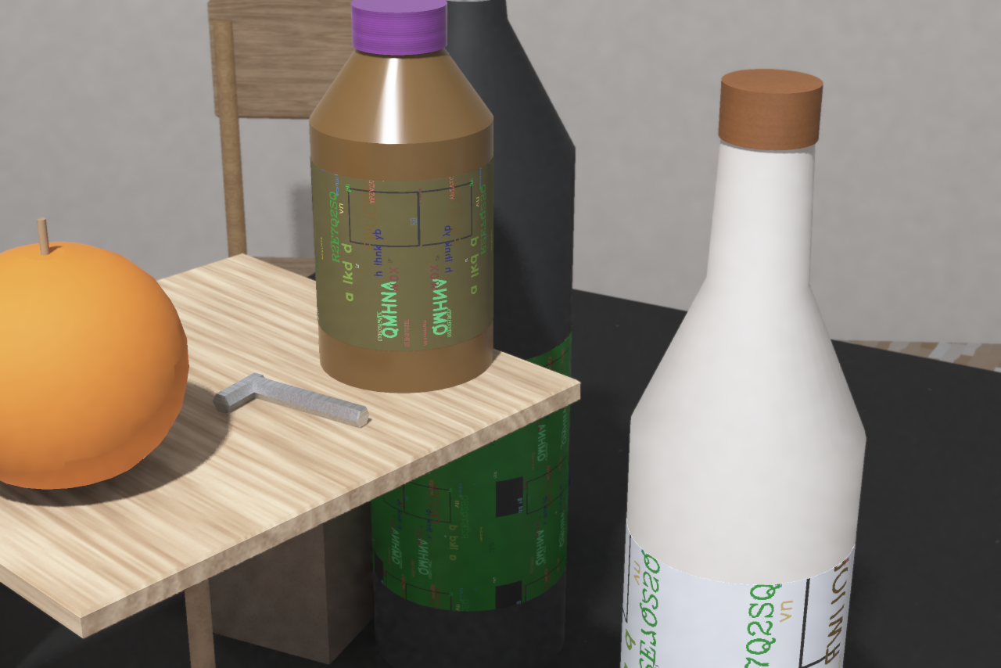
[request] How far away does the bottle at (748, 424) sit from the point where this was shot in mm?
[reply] 484 millimeters
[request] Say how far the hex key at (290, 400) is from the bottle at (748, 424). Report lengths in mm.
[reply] 143 millimeters
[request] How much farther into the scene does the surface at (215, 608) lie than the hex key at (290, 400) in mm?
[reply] 227 millimeters
